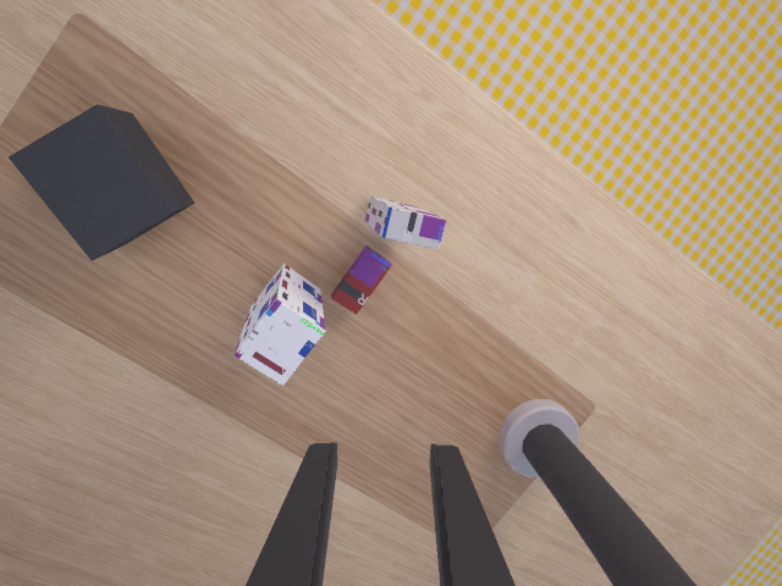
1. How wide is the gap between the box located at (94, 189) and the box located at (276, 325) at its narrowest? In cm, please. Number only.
9.5
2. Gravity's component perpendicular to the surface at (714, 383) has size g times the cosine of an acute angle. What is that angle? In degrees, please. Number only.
0
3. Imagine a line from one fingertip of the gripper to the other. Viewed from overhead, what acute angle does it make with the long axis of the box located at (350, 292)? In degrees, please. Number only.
55
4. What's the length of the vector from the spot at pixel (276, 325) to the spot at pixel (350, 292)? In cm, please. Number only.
12.6
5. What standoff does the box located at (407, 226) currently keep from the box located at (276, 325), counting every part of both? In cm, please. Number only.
8.0
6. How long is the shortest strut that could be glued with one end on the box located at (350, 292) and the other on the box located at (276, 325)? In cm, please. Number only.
1.2
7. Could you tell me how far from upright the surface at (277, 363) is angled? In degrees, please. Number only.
90
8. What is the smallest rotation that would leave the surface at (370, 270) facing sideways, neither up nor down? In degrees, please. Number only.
90
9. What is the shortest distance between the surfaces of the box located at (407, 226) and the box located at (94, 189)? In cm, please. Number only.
15.4
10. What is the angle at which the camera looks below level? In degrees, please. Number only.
72
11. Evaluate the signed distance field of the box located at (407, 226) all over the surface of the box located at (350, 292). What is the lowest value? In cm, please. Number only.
2.3
